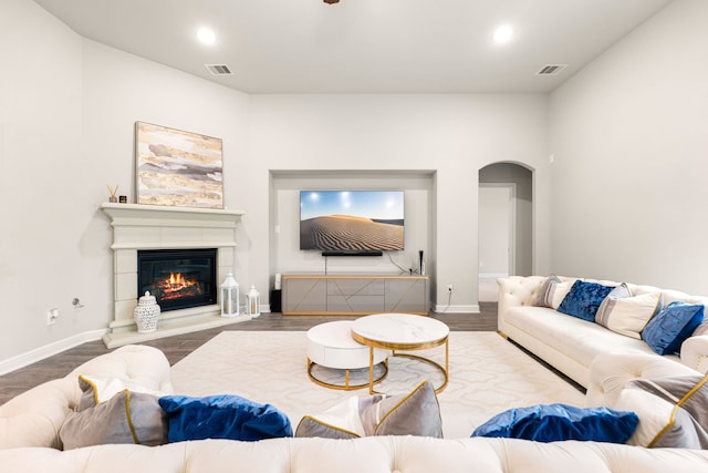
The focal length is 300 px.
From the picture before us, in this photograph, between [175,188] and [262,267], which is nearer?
[175,188]

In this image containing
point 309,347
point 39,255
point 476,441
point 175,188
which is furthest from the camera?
point 175,188

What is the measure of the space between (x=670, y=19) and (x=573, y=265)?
261 cm

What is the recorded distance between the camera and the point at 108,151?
3395mm

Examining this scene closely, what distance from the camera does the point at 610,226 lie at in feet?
10.9

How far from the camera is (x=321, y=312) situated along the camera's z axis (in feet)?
14.1

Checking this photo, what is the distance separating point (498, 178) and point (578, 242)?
6.07 ft

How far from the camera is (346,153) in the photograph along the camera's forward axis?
446 cm

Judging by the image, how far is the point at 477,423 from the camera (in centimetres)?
116

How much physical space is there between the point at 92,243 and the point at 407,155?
4027mm

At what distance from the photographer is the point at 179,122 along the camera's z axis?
383 centimetres

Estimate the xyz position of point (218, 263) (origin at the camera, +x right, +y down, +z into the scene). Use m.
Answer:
(-1.85, 0.36, 4.11)

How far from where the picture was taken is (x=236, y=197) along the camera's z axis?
429cm

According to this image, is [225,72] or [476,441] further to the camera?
[225,72]

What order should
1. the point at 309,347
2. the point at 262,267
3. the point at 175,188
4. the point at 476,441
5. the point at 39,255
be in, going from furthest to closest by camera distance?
the point at 262,267 > the point at 175,188 > the point at 39,255 > the point at 309,347 > the point at 476,441

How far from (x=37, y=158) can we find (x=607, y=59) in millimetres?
5893

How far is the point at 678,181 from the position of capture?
2.62 m

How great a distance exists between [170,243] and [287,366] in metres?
2.23

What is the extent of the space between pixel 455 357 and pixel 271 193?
340 centimetres

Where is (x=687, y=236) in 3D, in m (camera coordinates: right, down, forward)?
(2.81, 0.00, 2.54)

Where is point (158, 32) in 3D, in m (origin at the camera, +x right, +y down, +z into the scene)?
(-2.02, -2.10, 3.11)

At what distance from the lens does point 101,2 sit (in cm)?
273

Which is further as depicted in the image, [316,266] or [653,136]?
[316,266]
